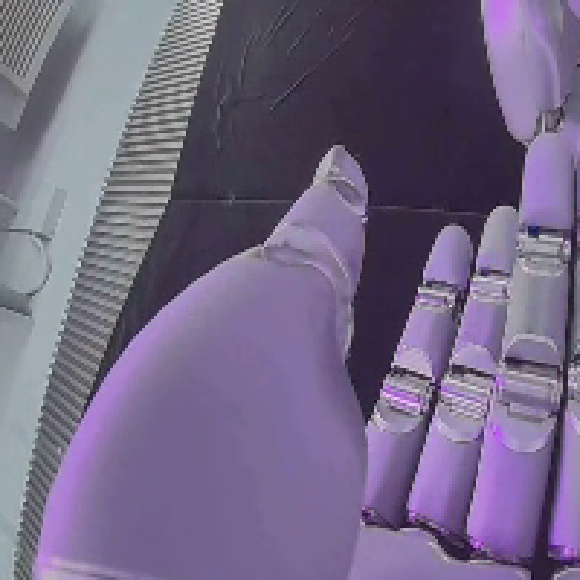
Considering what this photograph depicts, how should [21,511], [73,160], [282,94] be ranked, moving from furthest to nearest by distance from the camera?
[73,160], [21,511], [282,94]

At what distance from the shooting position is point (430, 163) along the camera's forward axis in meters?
0.727

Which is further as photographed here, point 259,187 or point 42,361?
point 42,361

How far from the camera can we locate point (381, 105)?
2.657 ft

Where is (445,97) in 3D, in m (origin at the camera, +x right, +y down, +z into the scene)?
(0.317, -0.323, 0.735)

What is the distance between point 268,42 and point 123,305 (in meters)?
0.786

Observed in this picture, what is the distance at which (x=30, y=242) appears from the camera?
167.8cm

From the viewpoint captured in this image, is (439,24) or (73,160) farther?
(73,160)

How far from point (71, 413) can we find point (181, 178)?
776 millimetres

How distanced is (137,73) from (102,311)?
2.596 feet

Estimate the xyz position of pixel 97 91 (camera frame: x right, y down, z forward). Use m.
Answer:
(-0.914, -0.744, 1.641)

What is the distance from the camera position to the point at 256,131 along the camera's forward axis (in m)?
0.991

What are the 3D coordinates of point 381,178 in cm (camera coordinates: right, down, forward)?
(18.6, -18.5, 77.7)

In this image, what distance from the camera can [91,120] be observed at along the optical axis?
1.605 meters

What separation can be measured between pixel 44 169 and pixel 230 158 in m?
1.306

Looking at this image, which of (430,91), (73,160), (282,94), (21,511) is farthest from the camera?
(73,160)

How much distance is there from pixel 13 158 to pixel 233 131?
166.7cm

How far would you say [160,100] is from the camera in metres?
1.338

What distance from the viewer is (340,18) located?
3.032ft

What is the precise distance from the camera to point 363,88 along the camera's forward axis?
84.2cm

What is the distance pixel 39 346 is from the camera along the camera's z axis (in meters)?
1.460

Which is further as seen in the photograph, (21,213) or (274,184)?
(21,213)

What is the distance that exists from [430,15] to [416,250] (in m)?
0.470
